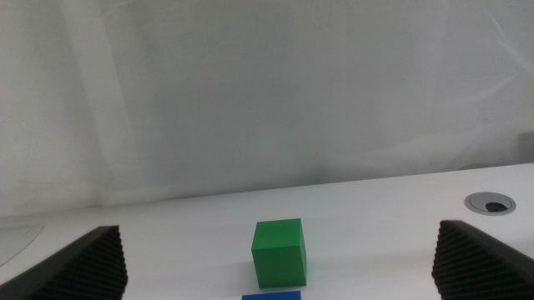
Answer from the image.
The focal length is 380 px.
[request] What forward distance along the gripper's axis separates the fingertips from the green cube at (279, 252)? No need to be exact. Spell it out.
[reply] Nine inches
